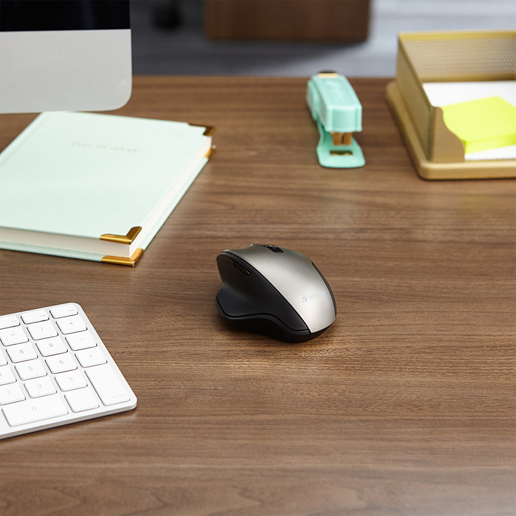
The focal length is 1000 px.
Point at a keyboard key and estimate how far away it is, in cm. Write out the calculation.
Position in the image: (107, 385)
Edge pixels: (92, 367), (120, 402)
Apparent size = √((120 − 92)² + (402 − 367)²) = 45 px
Real size ≈ 3.1 cm
Distance from the camera = focal length × real size ÷ apparent size = 1000 × 3.1 ÷ 45 = 68.9 cm
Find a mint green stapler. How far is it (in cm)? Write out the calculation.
Position in the image: (336, 119)
Edge pixels: (326, 71), (345, 167)
Apparent size = √((345 − 326)² + (167 − 71)²) = 98 px
Real size ≈ 9.9 cm
Distance from the camera = focal length × real size ÷ apparent size = 1000 × 9.9 ÷ 98 = 101.0 cm
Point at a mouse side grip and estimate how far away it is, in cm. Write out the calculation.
Position in the image: (253, 298)
Edge pixels: (220, 277), (307, 328)
Apparent size = √((307 − 220)² + (328 − 277)²) = 101 px
Real size ≈ 7.5 cm
Distance from the camera = focal length × real size ÷ apparent size = 1000 × 7.5 ÷ 101 = 74.3 cm
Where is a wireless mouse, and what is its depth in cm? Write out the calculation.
Position in the image: (274, 292)
Edge pixels: (218, 269), (335, 318)
Apparent size = √((335 − 218)² + (318 − 269)²) = 127 px
Real size ≈ 9.3 cm
Distance from the camera = focal length × real size ÷ apparent size = 1000 × 9.3 ÷ 127 = 73.2 cm
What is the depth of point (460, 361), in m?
0.721
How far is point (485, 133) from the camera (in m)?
0.994
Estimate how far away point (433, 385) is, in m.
0.699
